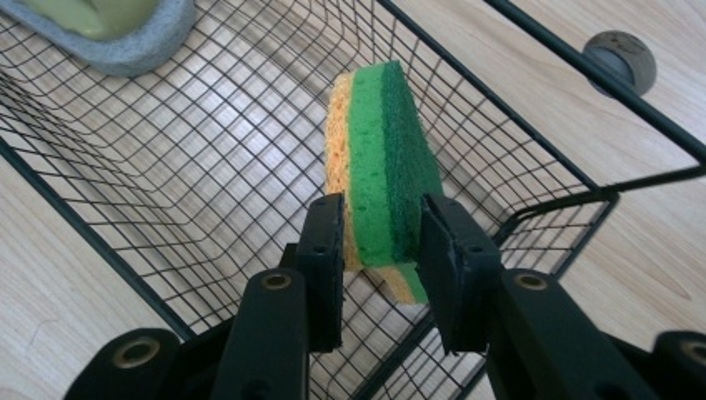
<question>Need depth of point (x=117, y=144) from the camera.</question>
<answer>21.2 centimetres</answer>
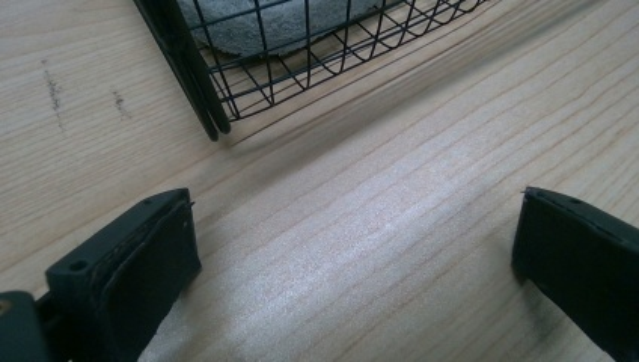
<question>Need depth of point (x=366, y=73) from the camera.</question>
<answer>13.2 centimetres</answer>
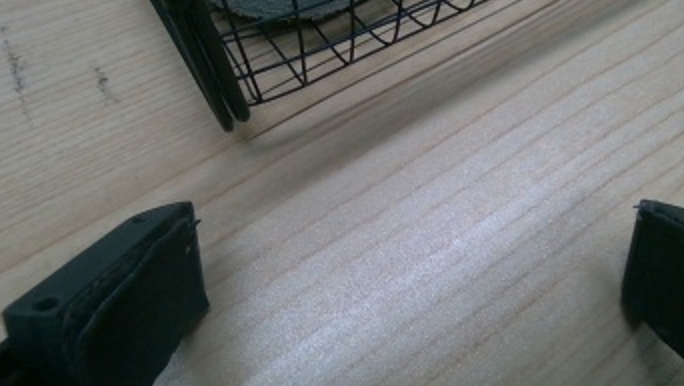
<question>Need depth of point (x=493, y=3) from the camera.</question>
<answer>13.8 centimetres</answer>
